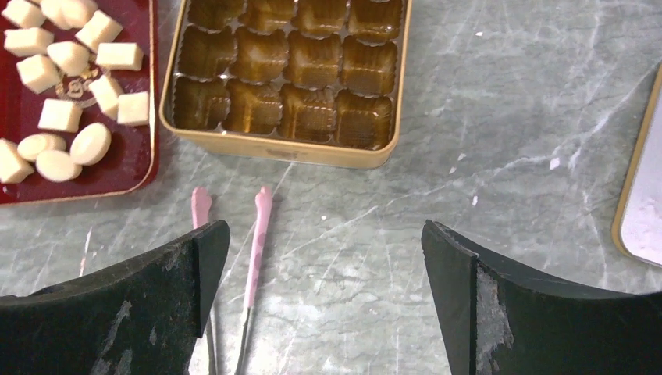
Estimate the left/right move needed to align the gripper with the red tray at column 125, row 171. Give it in mm.
Left 189 mm.
If the end effector travels 200 mm straight along where it's pointed, does it stop short of the red tray? (Y/N)
N.
